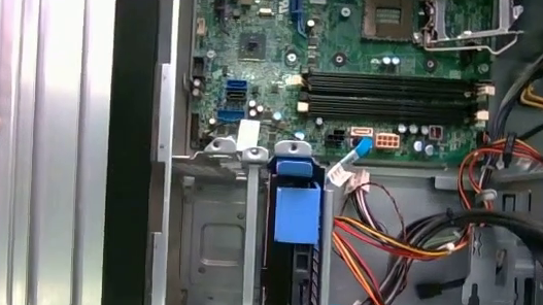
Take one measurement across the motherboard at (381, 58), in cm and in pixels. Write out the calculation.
True size: about 24.4 cm
Edges: (193, 58), (491, 58)
Size in pixels = 491 - 193 = 298 px
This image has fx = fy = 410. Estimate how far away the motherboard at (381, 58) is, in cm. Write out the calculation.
Depth = focal length * true size / size in pixels = 410 * 24.4 / 298 = 33.6 cm
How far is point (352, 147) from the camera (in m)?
0.327
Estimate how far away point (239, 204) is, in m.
0.348
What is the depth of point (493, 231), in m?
0.291
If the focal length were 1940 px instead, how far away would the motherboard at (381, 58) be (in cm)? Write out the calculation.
Depth = focal length * true size / size in pixels = 1940 * 24.4 / 298 = 158.8 cm
